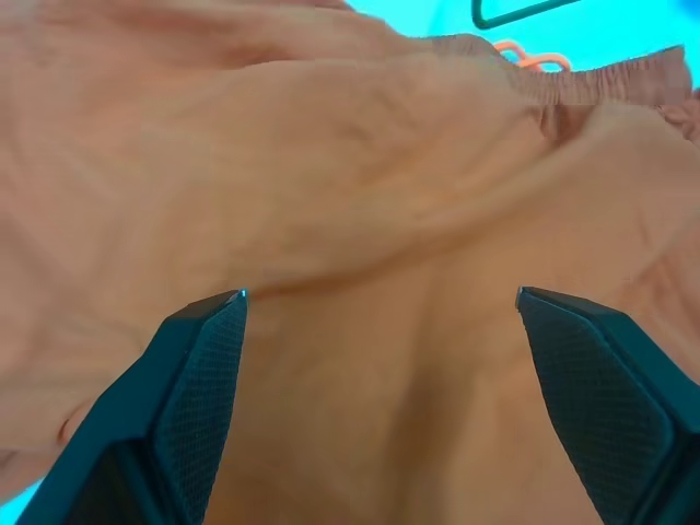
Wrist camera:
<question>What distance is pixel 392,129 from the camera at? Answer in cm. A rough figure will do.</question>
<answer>roughly 18 centimetres</answer>
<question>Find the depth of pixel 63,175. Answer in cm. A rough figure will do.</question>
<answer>roughly 17 centimetres</answer>
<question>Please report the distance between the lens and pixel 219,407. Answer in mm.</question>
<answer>roughly 82 millimetres</answer>
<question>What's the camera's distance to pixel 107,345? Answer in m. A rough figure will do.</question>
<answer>roughly 0.15 metres</answer>
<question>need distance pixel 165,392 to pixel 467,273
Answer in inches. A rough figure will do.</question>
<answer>roughly 5 inches</answer>
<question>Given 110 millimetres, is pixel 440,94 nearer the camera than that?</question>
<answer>no</answer>
